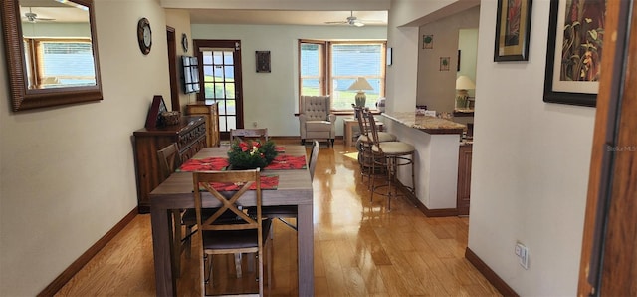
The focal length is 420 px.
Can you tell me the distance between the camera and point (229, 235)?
2.34 m

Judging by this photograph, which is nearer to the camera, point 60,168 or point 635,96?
point 635,96

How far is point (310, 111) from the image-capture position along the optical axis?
811 centimetres

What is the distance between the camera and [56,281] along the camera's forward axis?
2.62m

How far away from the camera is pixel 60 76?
9.20ft

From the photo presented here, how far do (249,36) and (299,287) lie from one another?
262 inches

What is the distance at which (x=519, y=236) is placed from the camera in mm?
2348

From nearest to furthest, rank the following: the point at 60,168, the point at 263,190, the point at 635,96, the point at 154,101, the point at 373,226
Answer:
the point at 635,96 → the point at 263,190 → the point at 60,168 → the point at 373,226 → the point at 154,101

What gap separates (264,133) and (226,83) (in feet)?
16.7

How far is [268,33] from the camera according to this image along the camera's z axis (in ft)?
27.0

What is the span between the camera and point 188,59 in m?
6.23

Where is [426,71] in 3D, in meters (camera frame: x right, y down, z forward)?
(1.42, -1.01, 5.46)

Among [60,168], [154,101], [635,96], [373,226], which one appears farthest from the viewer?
[154,101]

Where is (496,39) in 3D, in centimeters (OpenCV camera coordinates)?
(108, -66, 253)

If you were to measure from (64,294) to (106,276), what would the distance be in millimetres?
276

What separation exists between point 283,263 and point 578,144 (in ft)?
6.59

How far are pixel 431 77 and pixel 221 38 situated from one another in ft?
14.7

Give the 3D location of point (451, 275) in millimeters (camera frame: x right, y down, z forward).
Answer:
(898, 857, 2807)

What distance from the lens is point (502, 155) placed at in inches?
98.7

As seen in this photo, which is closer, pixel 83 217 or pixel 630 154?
pixel 630 154

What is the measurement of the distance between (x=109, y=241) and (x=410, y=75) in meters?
3.63

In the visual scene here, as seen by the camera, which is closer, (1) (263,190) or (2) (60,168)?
(1) (263,190)

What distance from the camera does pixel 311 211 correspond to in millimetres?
2311
